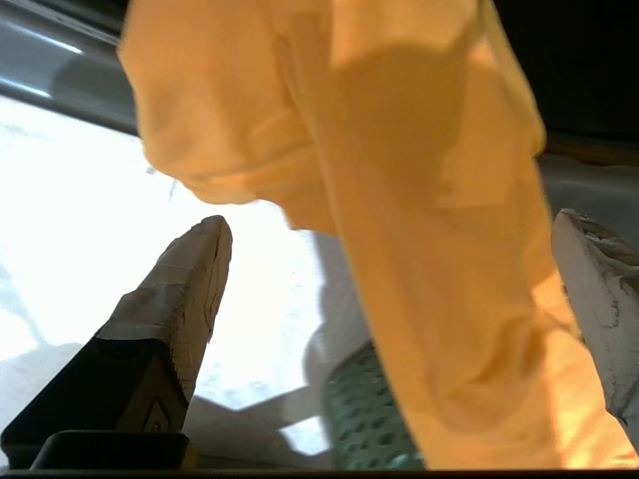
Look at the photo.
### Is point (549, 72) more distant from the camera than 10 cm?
Yes

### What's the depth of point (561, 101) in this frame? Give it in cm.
Close to 16.4 cm.

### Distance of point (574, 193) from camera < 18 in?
Yes

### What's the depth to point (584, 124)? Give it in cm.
That's 16.0 cm.

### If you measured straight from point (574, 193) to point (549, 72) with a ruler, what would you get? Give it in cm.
The distance is about 7.3 cm.

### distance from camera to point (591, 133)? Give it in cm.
Its depth is about 16.1 cm.

